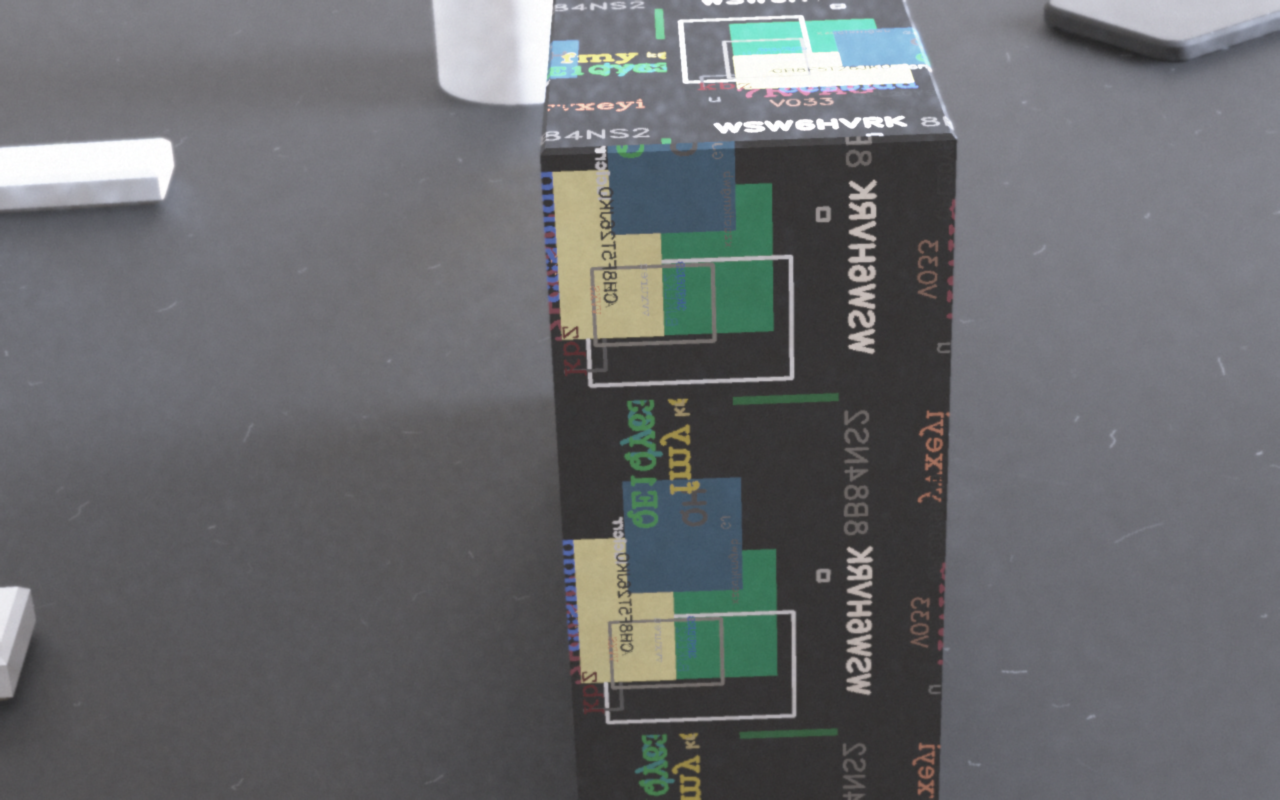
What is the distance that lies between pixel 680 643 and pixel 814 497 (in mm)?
34

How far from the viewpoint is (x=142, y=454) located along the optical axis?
0.584 meters

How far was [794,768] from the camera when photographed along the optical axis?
385mm

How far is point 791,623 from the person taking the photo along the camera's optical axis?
1.220ft

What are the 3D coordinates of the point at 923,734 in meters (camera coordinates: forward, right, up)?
(0.382, 0.047, -0.055)

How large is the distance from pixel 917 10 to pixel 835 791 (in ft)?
1.793

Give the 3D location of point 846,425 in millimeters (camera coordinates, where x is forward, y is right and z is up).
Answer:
(355, 32, -4)

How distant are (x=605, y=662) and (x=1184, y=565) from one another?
19.3 centimetres

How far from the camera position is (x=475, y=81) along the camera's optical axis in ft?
2.647

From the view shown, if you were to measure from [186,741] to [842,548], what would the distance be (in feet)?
0.560

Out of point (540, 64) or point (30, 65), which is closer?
point (540, 64)

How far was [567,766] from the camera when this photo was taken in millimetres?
460

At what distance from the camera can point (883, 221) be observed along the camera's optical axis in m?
0.340

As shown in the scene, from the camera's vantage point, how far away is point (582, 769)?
0.384m

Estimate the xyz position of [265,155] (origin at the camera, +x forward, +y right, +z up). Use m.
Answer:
(0.771, -0.125, 0.081)

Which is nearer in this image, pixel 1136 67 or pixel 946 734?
pixel 946 734

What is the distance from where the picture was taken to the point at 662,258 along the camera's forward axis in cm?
34.2

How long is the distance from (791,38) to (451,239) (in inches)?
13.22

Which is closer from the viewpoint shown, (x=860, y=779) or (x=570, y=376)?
(x=570, y=376)

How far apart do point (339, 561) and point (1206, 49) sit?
1.402 feet

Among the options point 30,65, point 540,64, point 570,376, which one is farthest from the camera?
point 30,65

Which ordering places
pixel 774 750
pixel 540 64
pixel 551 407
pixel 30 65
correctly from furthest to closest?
pixel 30 65 > pixel 540 64 > pixel 551 407 > pixel 774 750

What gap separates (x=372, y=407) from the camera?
23.75 inches
